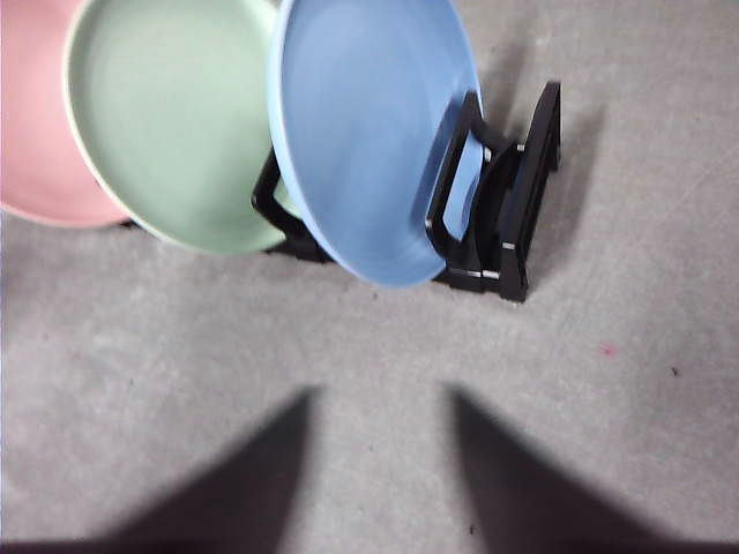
Relative to the gripper's fingertips, the blue plate seen at column 370, row 128 is positioned 1 centimetre left, 4 centimetres up and 22 centimetres forward.
